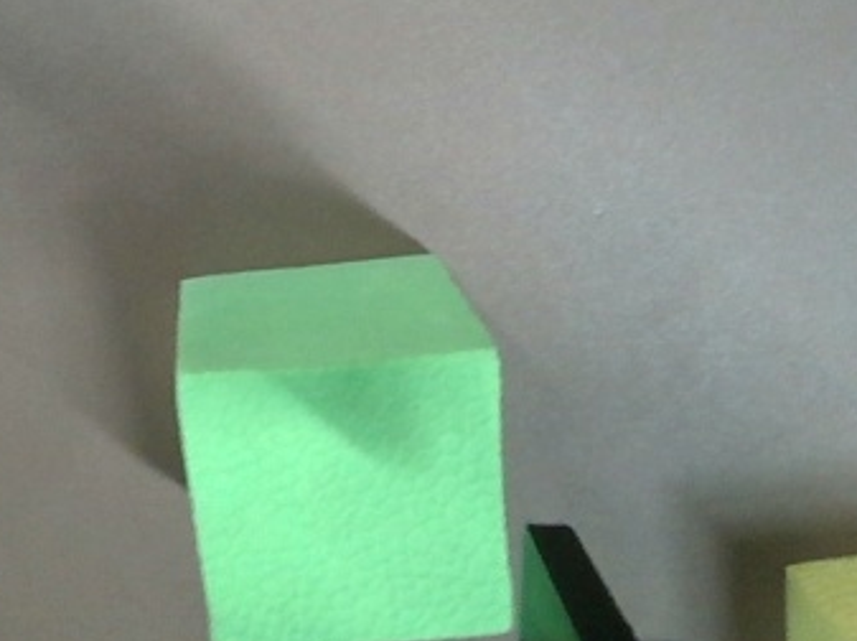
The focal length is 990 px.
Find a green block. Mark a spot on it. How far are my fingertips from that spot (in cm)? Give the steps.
Where the fingertips would meet: at (233, 572), depth ≈ 16.4 cm
Green block: at (342, 385), depth ≈ 17.6 cm
Forward = object depth - fingertip depth = 17.6 - 16.4 = 1.2 cm
Right of the fingertips ≈ 1.9 cm
Down from the fingertips ≈ -2.9 cm
Distance = √(forward² + right² + down²) = √(1.2² + 1.9² + (-2.9)²) = 3.7 cm
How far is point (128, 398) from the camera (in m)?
0.238
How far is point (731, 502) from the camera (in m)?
0.252
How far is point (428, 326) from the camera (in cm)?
18.8
